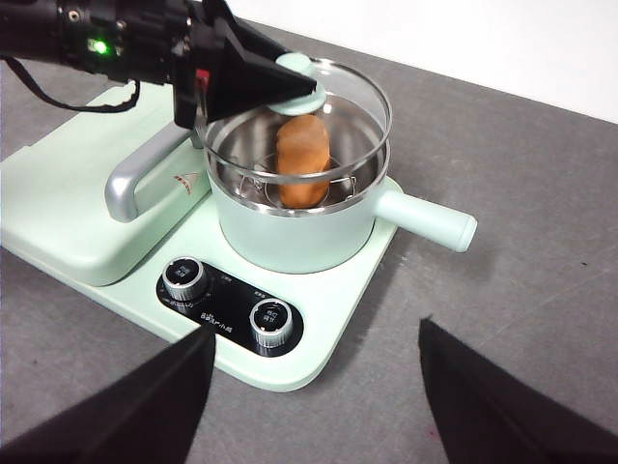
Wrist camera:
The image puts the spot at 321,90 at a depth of 34.4 cm.
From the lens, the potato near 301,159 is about 36.2 cm away.
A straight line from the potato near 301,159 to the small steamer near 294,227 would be 6.3 cm long.
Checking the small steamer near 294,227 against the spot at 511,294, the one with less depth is the small steamer near 294,227.
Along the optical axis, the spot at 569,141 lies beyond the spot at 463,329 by 18.5 cm.
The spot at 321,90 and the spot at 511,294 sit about 28.2 cm from each other.
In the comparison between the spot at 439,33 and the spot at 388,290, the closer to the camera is the spot at 388,290.
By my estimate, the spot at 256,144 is 38.9 cm from the camera.
